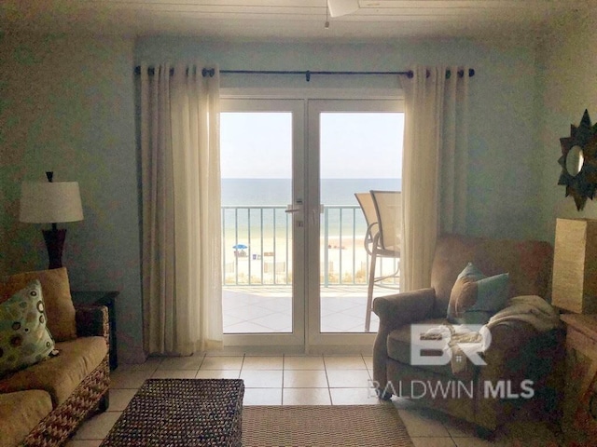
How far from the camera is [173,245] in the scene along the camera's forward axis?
3.25 meters

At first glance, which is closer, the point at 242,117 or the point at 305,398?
the point at 305,398

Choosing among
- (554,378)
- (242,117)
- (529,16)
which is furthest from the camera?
(242,117)

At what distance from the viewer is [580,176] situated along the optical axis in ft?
8.79

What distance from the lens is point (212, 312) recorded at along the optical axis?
3340 mm

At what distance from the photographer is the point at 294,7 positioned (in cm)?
270

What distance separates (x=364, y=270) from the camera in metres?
3.57

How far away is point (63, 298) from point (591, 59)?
344 centimetres

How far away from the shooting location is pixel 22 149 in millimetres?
3170

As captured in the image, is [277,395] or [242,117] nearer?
[277,395]

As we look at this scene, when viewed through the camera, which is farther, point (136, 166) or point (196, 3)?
point (136, 166)

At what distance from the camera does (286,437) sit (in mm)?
2342

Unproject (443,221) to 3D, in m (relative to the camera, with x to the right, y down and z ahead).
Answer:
(1.10, -0.02, 3.30)

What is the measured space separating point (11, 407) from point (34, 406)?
9 centimetres

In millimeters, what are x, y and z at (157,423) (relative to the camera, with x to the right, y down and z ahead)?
(-567, 802, 1747)

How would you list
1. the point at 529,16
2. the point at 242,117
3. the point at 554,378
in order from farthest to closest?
the point at 242,117 > the point at 529,16 > the point at 554,378

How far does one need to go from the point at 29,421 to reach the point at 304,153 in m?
2.38

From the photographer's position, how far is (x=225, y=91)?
3.28 meters

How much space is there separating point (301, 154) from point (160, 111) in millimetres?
1085

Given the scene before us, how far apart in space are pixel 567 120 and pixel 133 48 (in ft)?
10.1

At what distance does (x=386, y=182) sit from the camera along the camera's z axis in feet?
11.2

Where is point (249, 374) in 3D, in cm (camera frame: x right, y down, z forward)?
(-35, 108, 310)

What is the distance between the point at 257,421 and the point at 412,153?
6.92ft
